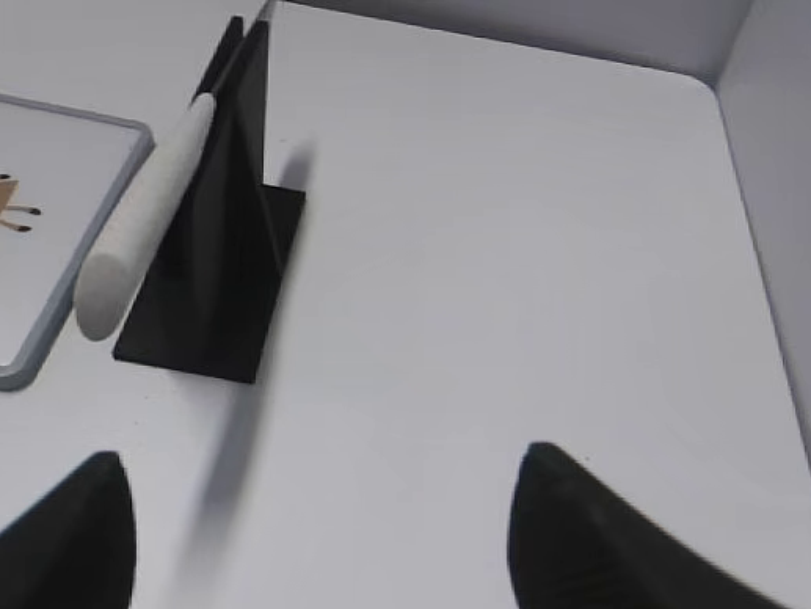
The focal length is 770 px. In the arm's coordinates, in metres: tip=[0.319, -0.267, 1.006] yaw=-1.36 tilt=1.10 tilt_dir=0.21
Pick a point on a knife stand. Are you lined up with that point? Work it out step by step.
Knife stand: at (215, 236)
Where the gripper would land if lowered vertically: below the image
Offset right in the image ≈ -0.051 m
Offset up in the image ≈ 0.228 m
Image right, in the arm's axes = (cos(yaw), sin(yaw)) = (cos(-1.36), sin(-1.36)) = (0.209, -0.978)
Image up, in the arm's axes = (-sin(yaw), cos(yaw)) = (0.978, 0.209)
Move = offset right × image right + offset up × image up = -0.051 × (0.209, -0.978) + 0.228 × (0.978, 0.209) = (0.212, 0.098) m
Goal = tip + move = (0.319, -0.267) + (0.212, 0.098) = (0.531, -0.169) m
Distance to move = √(0.212² + 0.098²) = 0.234 m
Lined up (within 0.02 m)? 0.234 ≥ 0.02, so no
